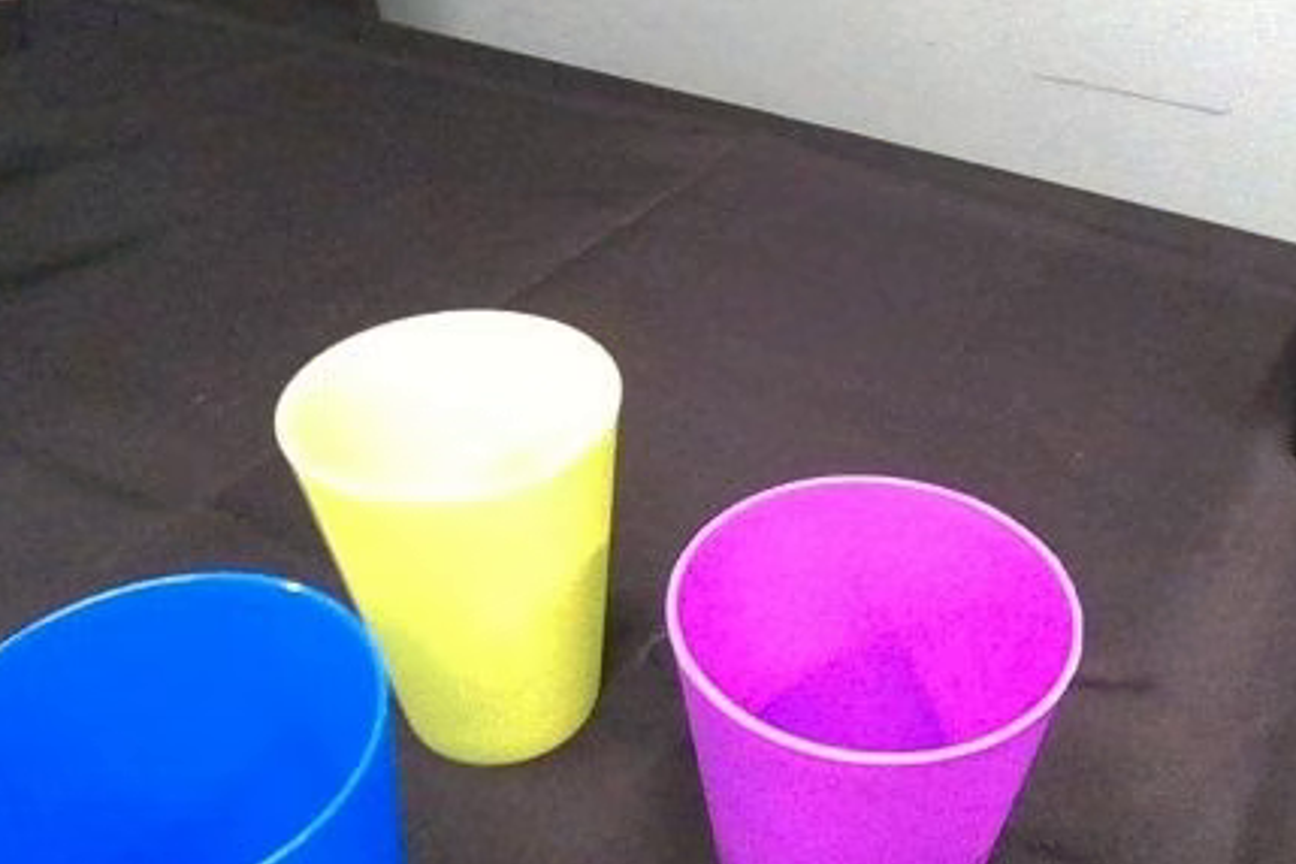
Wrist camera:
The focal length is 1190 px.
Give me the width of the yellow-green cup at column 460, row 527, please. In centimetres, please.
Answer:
5.4 centimetres.
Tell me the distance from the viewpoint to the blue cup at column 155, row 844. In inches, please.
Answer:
8.2 inches.
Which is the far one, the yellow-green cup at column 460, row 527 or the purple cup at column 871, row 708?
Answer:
The purple cup.
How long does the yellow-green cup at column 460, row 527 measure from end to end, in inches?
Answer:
3.8 inches.
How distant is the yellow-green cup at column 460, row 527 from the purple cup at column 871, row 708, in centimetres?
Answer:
8.8 centimetres.
